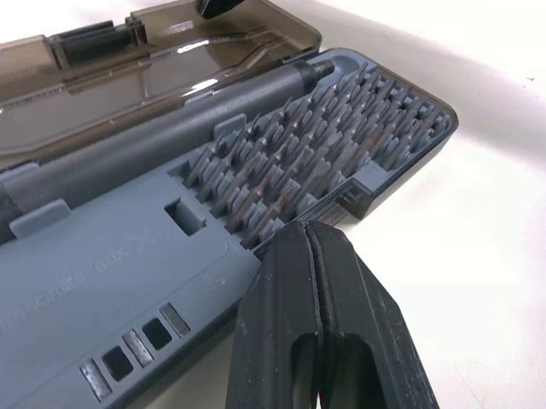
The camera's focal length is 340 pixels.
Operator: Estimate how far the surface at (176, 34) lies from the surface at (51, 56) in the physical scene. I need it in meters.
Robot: 0.059
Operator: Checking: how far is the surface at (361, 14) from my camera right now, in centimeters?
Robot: 24.2
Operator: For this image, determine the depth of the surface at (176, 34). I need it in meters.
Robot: 0.174
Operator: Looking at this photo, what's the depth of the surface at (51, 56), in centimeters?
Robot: 14.9
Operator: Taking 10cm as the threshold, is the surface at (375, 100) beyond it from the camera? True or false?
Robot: True.
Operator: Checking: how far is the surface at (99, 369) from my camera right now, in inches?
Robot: 3.1
